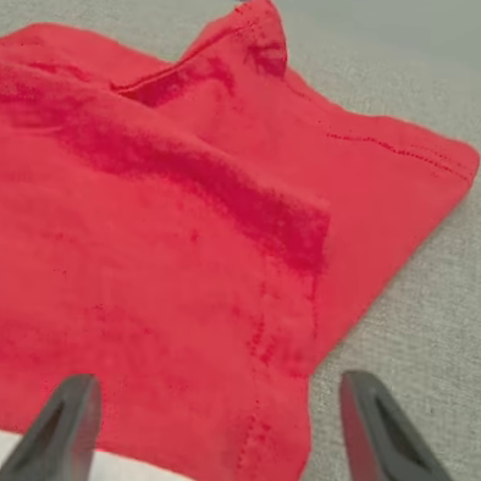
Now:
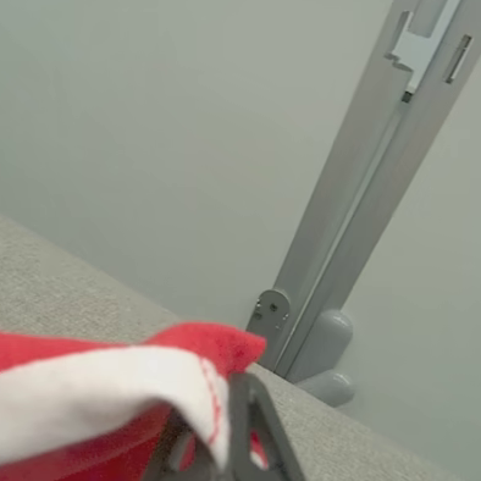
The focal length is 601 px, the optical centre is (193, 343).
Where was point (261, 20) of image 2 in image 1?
out of view
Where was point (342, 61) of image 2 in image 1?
out of view
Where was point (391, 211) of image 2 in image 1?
out of view
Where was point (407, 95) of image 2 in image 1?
out of view
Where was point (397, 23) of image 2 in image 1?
out of view
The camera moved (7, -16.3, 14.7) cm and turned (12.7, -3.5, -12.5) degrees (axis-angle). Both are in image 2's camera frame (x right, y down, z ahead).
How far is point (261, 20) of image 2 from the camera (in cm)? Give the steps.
Same point in image 1: out of view, so can't triangulate
Depth by eye: about 51.0 cm
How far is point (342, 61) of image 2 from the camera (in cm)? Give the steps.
Same point in image 1: out of view, so can't triangulate
Depth by eye: about 50.0 cm
